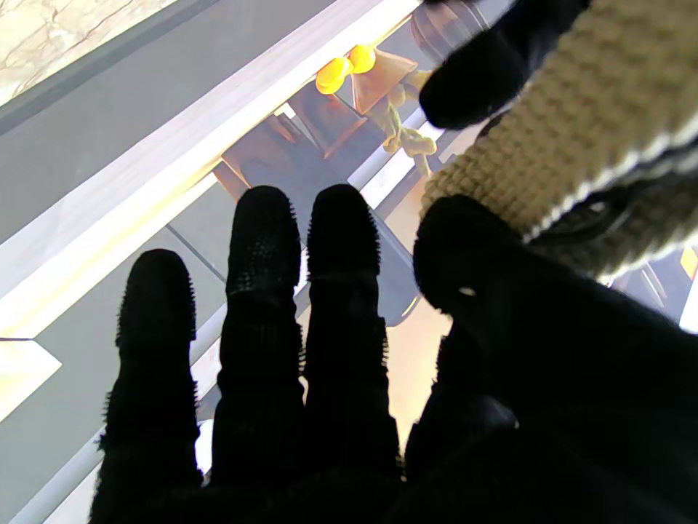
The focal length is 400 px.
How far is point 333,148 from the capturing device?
0.430 metres

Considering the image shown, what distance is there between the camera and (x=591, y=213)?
84mm

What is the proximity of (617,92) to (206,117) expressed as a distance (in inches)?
14.84

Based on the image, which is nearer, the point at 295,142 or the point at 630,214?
the point at 630,214

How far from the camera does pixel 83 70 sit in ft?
1.095

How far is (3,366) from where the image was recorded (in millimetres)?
281

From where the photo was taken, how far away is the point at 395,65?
1.592 ft

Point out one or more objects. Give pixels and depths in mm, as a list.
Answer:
- webbing (558, 138): 74 mm

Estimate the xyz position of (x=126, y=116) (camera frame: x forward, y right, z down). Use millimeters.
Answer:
(345, -201, -131)

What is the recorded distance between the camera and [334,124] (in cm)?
43.5

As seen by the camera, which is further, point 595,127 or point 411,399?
point 411,399

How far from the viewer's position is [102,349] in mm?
311

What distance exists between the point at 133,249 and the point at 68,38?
172mm

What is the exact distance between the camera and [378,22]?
19.11 inches

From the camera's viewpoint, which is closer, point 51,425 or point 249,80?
point 51,425

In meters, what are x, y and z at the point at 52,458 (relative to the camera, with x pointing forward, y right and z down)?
(0.287, -0.226, 0.150)

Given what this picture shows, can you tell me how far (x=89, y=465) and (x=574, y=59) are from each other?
0.384 m

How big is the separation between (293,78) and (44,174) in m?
0.254
